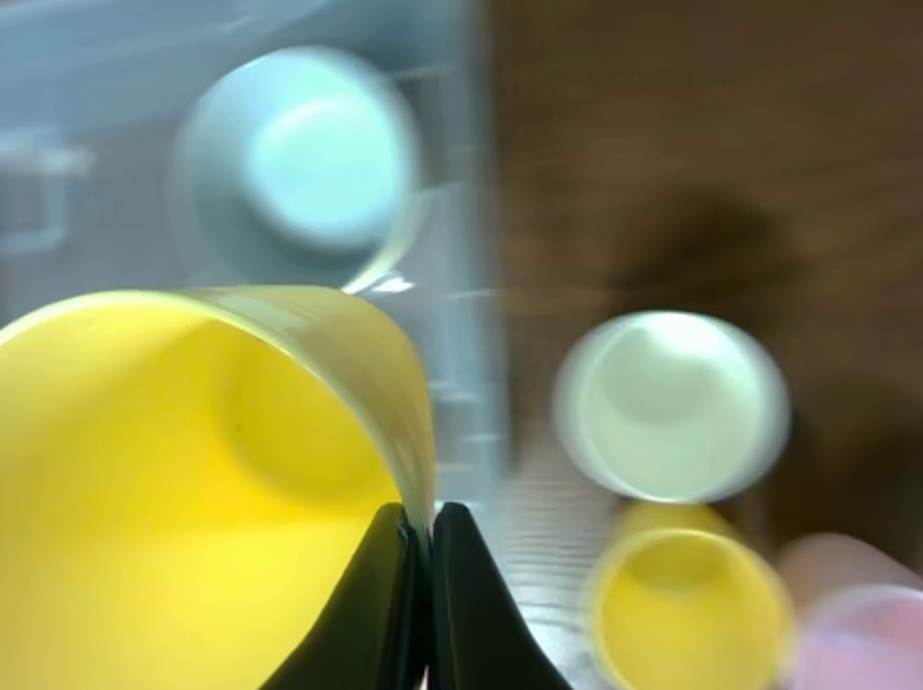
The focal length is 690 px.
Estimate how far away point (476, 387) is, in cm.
37.8
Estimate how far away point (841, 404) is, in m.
0.328
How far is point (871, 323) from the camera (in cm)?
32.2
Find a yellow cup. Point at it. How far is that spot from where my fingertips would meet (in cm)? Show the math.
Where the fingertips would meet: at (414, 560), depth ≈ 9.5 cm
Yellow cup: at (687, 600), depth ≈ 34.4 cm
Ahead = object depth - fingertip depth = 34.4 - 9.5 = 24.9 cm
Right of the fingertips ≈ 13.7 cm
Down from the fingertips ≈ 11.2 cm
Total distance = sqrt(ahead^2 + right^2 + down^2) = sqrt(24.9^2 + 13.7^2 + 11.2^2) = 30.5 cm
